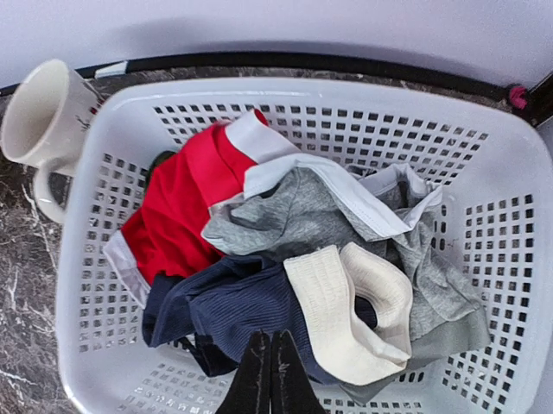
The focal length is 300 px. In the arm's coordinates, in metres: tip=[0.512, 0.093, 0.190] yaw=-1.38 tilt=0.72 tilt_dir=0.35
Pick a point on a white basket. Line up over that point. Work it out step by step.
White basket: at (490, 159)
Spot straight below the gripper: (289, 325)
Gap right in the picture: about 0.157 m
Gap up in the picture: about 0.106 m
Picture right, in the arm's axes = (cos(yaw), sin(yaw)) = (cos(-1.38), sin(-1.38)) = (0.190, -0.982)
Picture up, in the arm's axes = (-sin(yaw), cos(yaw)) = (0.982, 0.190)
Move = gap right * picture right + gap up * picture up = 0.157 * (0.190, -0.982) + 0.106 * (0.982, 0.190) = (0.134, -0.134) m
Target = tip + move = (0.512, 0.093) + (0.134, -0.134) = (0.646, -0.041) m
Length of the move = sqrt(0.134^2 + (-0.134)^2) = 0.190 m
Lined up to begin with (within 0.02 m)? 0.190 >= 0.02, so no
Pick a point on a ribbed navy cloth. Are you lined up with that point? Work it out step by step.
Ribbed navy cloth: at (243, 295)
Spot straight below the gripper: (289, 325)
Gap right in the picture: about -0.027 m
Gap up in the picture: about 0.020 m
Picture right, in the arm's axes = (cos(yaw), sin(yaw)) = (cos(-1.38), sin(-1.38)) = (0.190, -0.982)
Picture up, in the arm's axes = (-sin(yaw), cos(yaw)) = (0.982, 0.190)
Move = gap right * picture right + gap up * picture up = -0.027 * (0.190, -0.982) + 0.020 * (0.982, 0.190) = (0.015, 0.030) m
Target = tip + move = (0.512, 0.093) + (0.015, 0.030) = (0.527, 0.123) m
Length of the move = sqrt(0.015^2 + 0.030^2) = 0.034 m
Lined up (within 0.02 m)? 0.034 >= 0.02, so no
